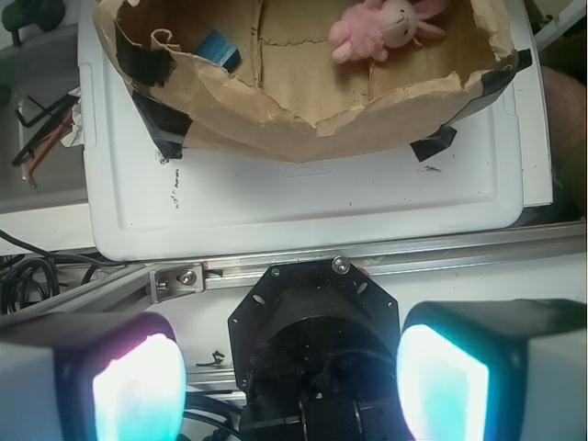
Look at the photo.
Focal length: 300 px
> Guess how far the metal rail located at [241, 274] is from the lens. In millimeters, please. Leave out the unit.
306
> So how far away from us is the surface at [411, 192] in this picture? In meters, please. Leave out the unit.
0.281
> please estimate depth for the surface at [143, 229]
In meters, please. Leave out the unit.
0.307
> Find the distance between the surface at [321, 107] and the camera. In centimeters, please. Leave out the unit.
26.9
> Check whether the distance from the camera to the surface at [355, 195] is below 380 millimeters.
yes
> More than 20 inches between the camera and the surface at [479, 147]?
no
